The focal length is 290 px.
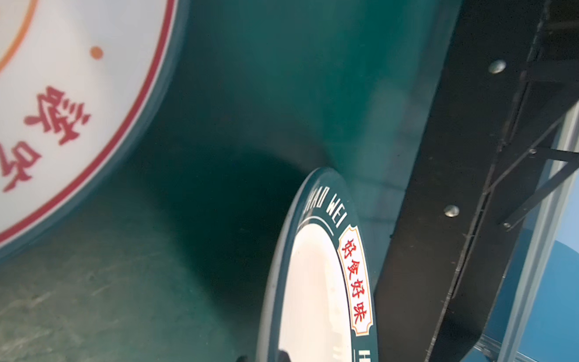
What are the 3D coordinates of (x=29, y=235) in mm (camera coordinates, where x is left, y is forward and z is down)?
(75, 77, 14)

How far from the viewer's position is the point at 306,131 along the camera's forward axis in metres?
0.182

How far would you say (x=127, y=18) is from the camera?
9.1cm

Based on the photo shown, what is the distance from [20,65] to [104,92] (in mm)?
22

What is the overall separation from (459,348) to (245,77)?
0.403 m

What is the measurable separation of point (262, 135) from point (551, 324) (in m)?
0.925

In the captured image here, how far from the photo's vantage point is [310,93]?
176 mm

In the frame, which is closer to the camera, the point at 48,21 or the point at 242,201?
the point at 48,21

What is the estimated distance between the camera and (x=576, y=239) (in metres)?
0.612

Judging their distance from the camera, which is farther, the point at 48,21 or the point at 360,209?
the point at 360,209

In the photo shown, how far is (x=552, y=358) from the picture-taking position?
0.796 meters

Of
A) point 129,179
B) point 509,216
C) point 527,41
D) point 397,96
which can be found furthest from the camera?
point 509,216

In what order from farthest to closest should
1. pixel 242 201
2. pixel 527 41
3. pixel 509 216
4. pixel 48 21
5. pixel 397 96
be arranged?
pixel 509 216 → pixel 397 96 → pixel 527 41 → pixel 242 201 → pixel 48 21

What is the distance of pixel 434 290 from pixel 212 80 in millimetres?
200

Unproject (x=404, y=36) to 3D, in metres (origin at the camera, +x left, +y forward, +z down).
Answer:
(-0.082, 0.230, -0.098)

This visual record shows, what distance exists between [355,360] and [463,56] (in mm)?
210

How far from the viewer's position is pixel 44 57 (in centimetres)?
8.3

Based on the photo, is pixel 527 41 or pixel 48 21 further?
pixel 527 41

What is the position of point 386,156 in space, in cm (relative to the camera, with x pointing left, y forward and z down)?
(-7.9, 25.6, -1.8)

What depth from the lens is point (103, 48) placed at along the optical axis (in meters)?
0.089

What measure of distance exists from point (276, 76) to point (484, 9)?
0.545ft

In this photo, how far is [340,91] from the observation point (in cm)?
19.4

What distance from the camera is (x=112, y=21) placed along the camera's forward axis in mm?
89
